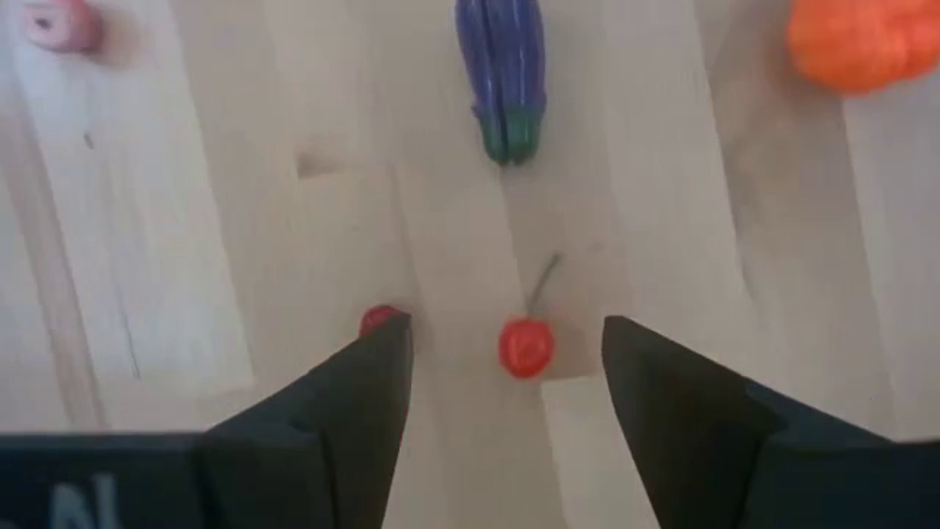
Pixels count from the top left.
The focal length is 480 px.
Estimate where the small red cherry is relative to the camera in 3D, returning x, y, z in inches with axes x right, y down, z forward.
0.9, 1.4, 7.7
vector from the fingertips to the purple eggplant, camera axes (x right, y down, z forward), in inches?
0.1, -3.6, 2.8
